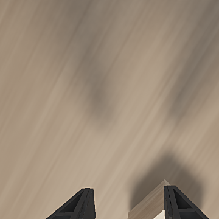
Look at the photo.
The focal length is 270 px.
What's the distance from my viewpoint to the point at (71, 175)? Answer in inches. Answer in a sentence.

Relative to the camera, the point at (71, 175) sits at a depth of 8.2 inches.

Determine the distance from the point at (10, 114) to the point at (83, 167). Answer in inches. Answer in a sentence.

The vector from the point at (10, 114) to the point at (83, 167) has a length of 2.6 inches.

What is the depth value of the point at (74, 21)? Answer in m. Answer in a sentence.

Seen from the camera, the point at (74, 21) lies at a depth of 0.188 meters.

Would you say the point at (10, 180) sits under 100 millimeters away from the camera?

No.

